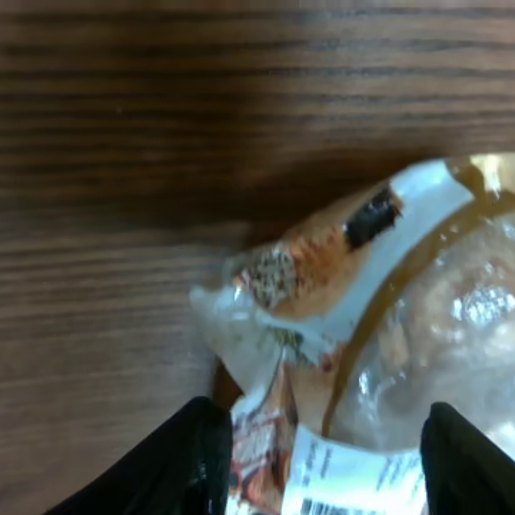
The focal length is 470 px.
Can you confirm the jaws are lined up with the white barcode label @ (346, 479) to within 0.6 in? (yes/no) no
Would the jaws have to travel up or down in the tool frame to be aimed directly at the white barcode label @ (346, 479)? down
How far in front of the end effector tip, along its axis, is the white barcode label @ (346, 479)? 1.1 cm
